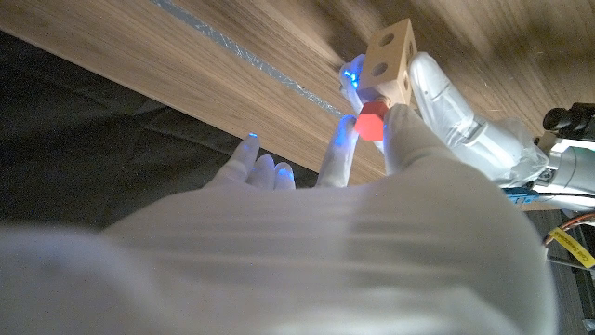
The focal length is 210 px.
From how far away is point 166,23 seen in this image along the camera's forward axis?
27.8 centimetres

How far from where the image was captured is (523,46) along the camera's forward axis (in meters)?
0.229

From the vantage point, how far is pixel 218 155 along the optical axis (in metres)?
0.515

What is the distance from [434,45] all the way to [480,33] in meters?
0.042

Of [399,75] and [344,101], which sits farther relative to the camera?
[344,101]

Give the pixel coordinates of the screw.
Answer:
(372,119)

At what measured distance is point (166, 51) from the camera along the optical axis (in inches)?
12.72

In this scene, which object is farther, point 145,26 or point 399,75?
point 145,26

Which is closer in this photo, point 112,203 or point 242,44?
point 242,44

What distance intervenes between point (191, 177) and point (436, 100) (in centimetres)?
47.7

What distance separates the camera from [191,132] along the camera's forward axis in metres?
0.486

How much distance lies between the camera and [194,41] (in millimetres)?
297

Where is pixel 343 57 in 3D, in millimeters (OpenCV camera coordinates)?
(57, -146, 279)

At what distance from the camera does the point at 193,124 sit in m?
0.492

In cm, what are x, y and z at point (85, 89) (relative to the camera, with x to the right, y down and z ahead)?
(-41.2, -14.9, 39.5)

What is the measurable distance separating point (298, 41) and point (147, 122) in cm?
37.8

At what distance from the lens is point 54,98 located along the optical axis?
37.5 centimetres

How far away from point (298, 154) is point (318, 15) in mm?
362
